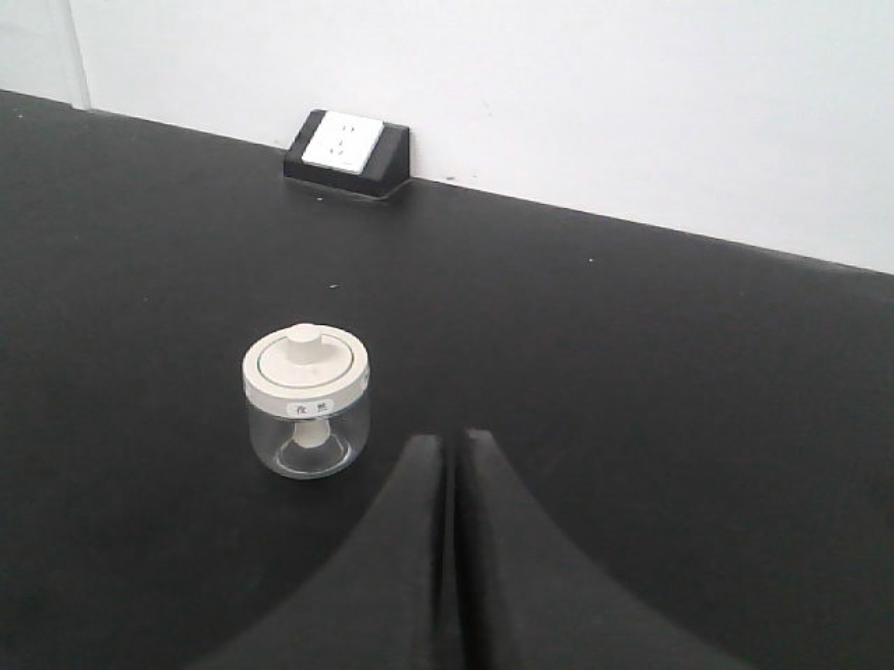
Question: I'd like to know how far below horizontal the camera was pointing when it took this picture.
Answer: 35°

